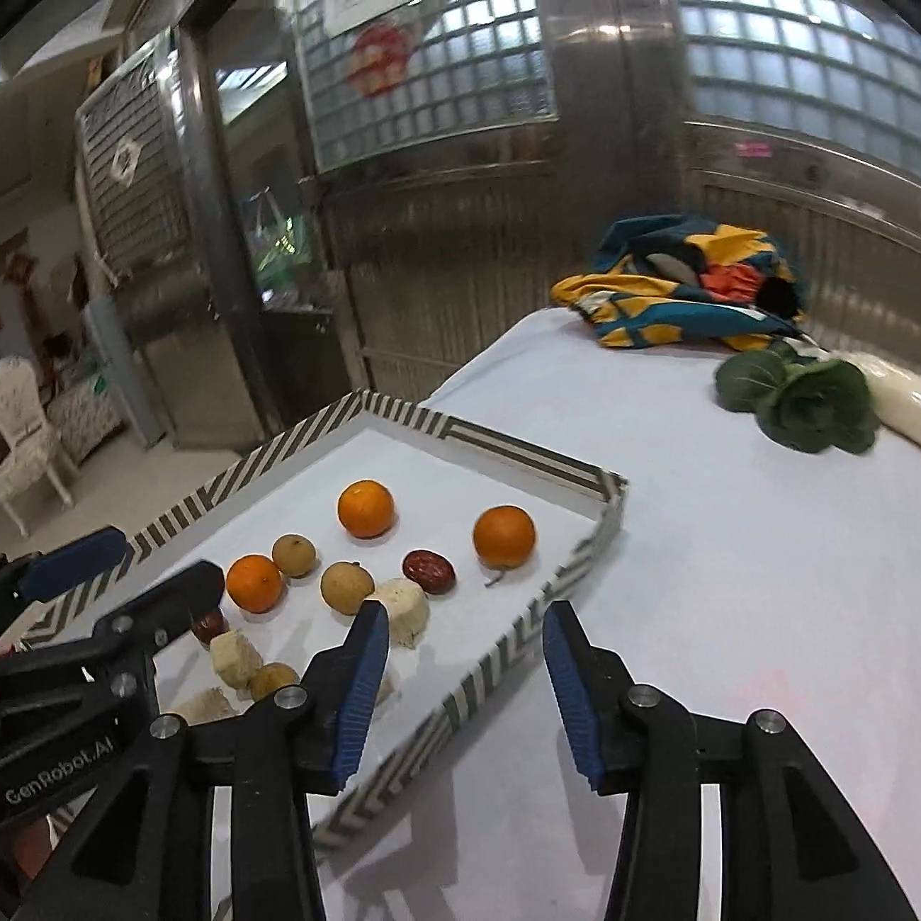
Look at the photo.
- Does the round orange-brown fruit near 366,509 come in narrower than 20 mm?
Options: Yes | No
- No
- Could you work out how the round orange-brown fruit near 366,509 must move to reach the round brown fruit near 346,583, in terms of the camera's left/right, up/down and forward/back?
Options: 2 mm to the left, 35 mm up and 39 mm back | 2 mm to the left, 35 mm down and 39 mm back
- 2 mm to the left, 35 mm down and 39 mm back
